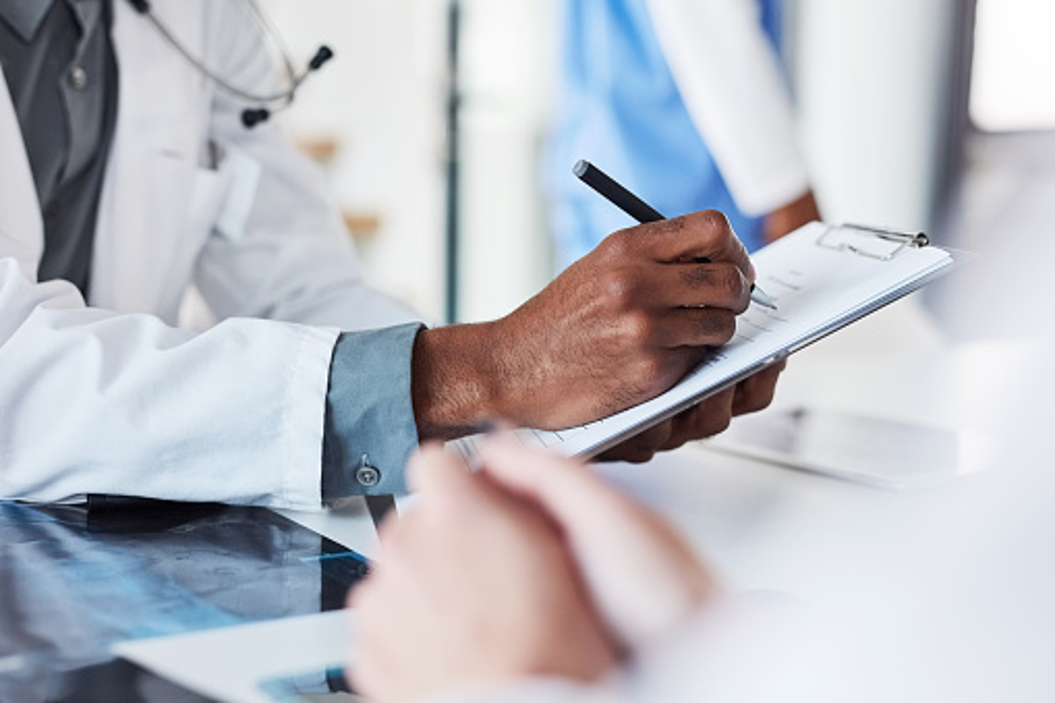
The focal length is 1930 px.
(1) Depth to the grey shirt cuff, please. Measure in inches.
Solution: About 40.8 inches
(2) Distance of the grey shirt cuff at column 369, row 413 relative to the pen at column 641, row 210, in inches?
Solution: About 7.6 inches
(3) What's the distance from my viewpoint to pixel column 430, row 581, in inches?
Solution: About 27.5 inches
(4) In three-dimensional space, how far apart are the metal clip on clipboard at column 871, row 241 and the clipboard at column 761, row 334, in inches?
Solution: About 4.4 inches
